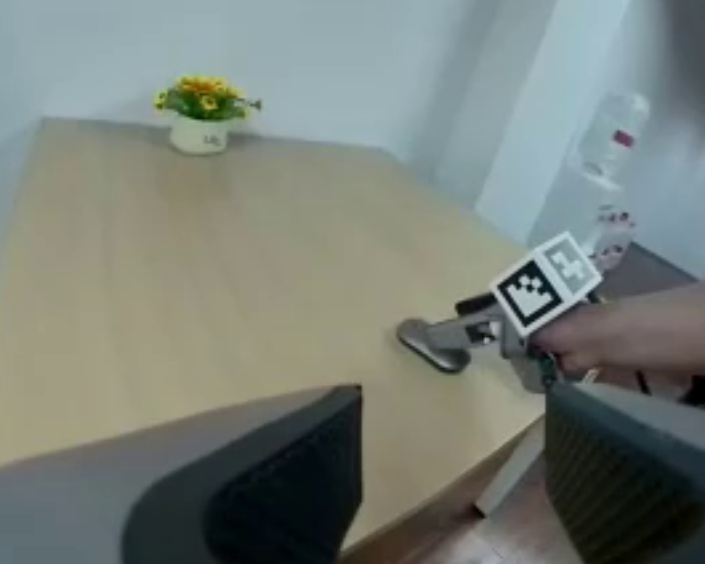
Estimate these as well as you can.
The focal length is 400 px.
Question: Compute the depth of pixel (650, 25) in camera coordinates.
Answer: 176.0 centimeters.

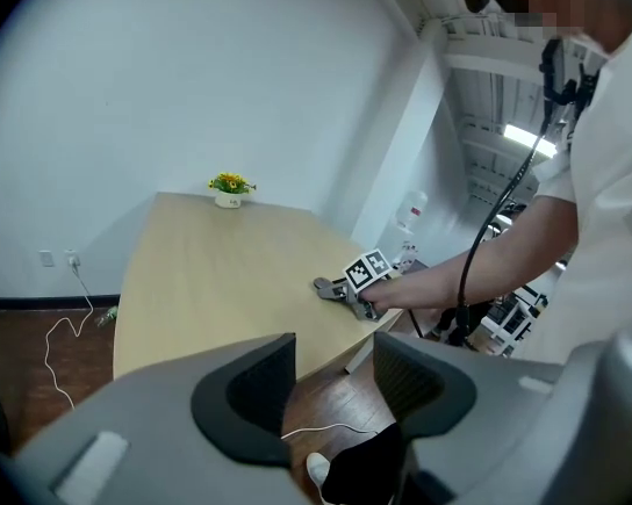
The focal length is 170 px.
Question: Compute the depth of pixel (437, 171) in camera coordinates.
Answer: 241.7 centimeters.

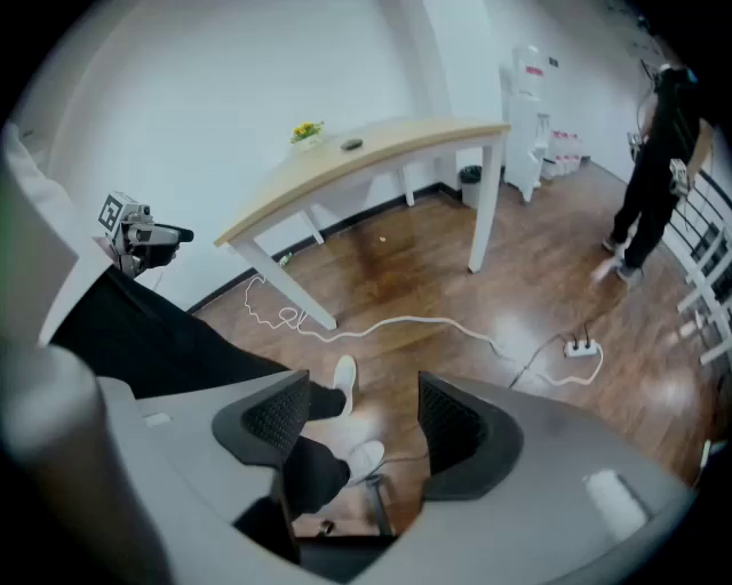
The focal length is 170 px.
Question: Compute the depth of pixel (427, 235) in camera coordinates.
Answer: 123.2 centimeters.

